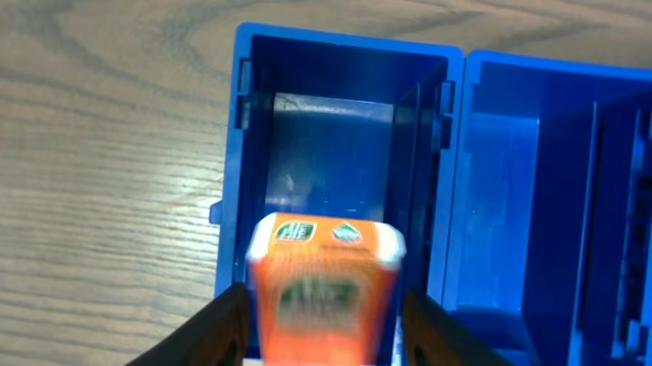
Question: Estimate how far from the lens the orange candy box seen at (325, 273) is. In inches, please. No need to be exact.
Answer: 3

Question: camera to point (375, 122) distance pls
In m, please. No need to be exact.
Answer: 0.22

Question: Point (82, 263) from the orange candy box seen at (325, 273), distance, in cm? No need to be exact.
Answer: 22

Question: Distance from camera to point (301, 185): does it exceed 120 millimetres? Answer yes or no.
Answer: Yes

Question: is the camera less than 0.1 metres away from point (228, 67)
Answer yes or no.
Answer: No

